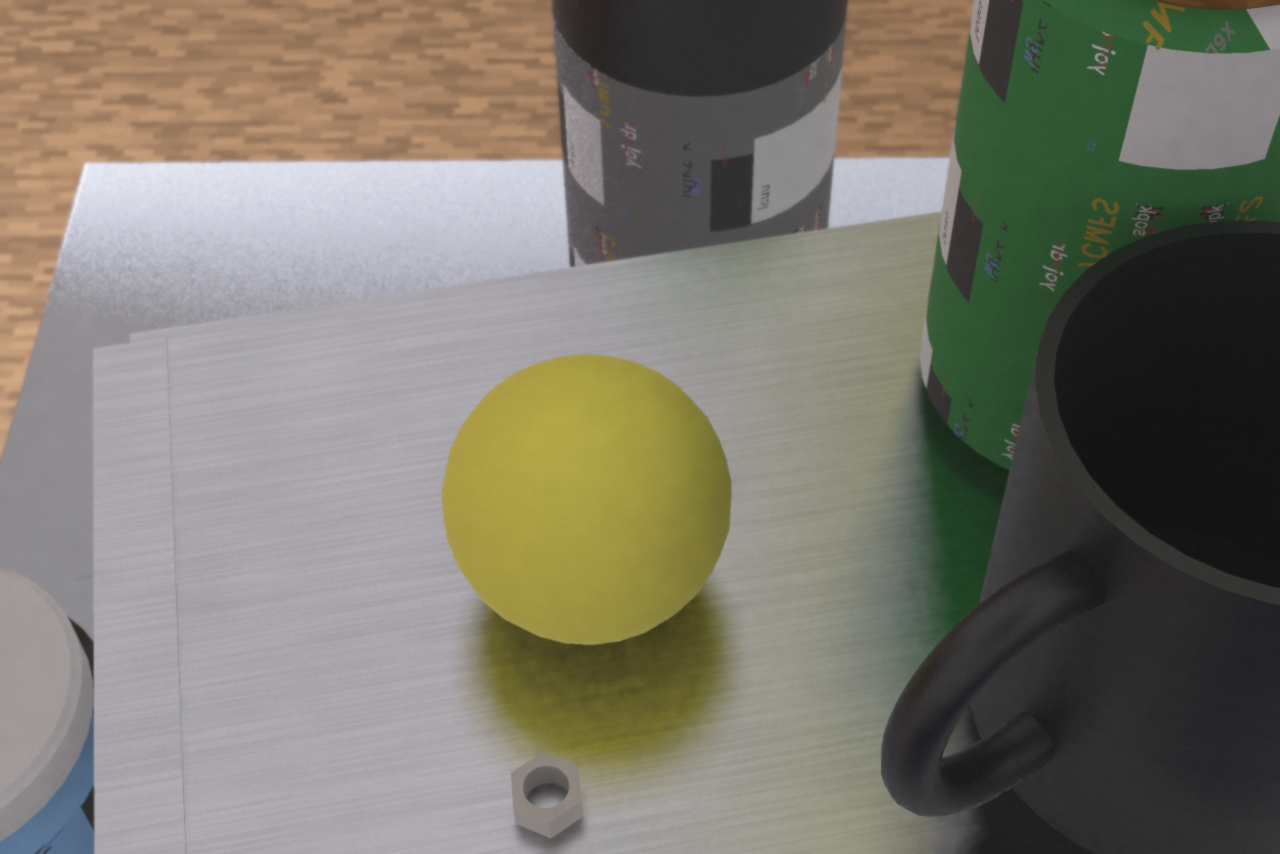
1. Check whether the distance from the camera to the mug @ (1150, 621) exceeds 68 cm.
No.
2. Quick one: depth of the ball @ (586, 499), in centimeters?
32.9
3. Let me know how far beyond the spot at (918, 646) the spot at (702, 180) sits along the viewing direction. Answer in centimeters.
17.3
4. What's the distance from my viewpoint to the nut @ (537, 776), in centimeters?
34.8
5. How far off is the spot at (78, 634) from whoever took this picture, in centimeters?
44.8
